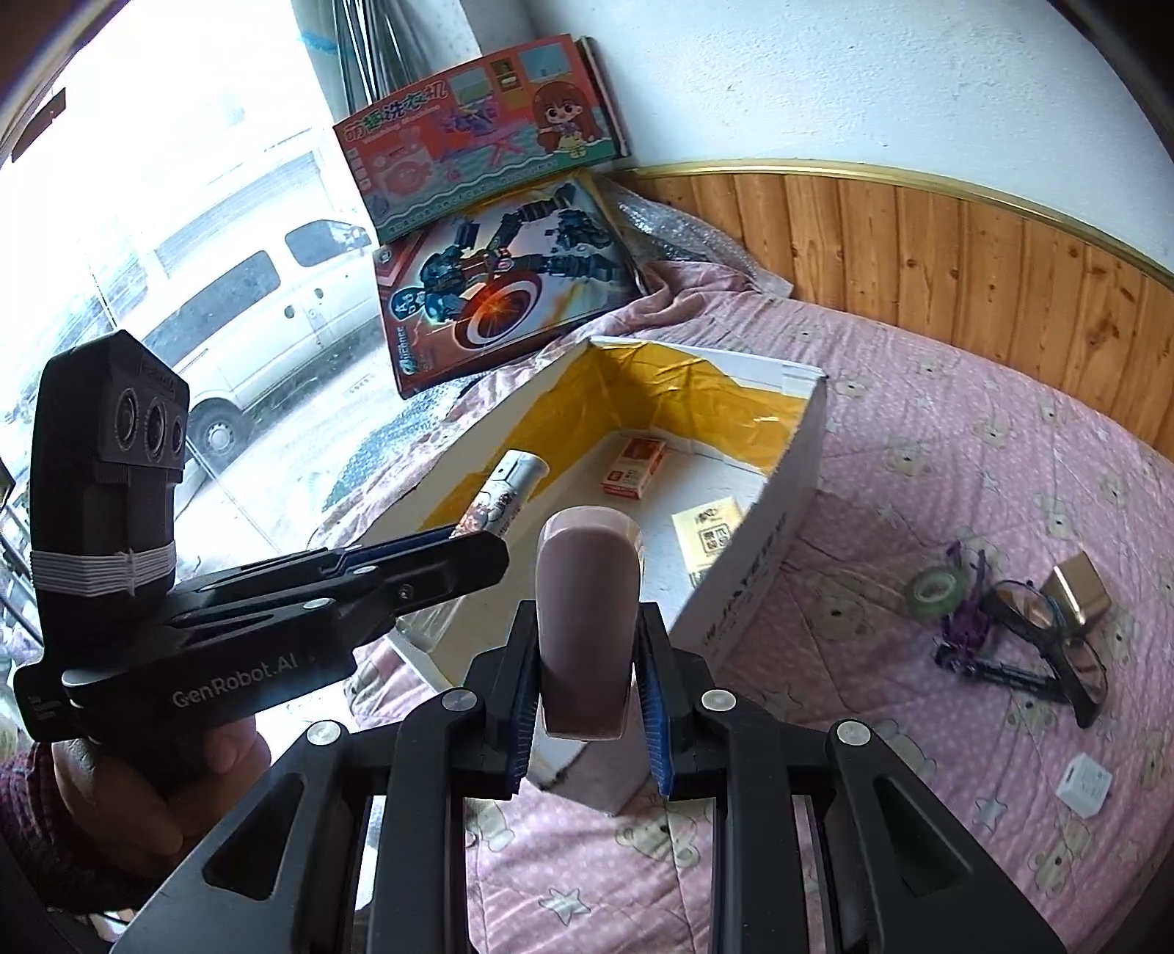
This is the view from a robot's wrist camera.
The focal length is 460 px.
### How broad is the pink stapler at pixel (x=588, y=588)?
2.1cm.

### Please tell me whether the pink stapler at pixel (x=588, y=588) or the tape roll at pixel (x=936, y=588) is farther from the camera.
The tape roll.

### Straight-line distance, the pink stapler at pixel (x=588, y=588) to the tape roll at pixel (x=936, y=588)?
29.5cm.

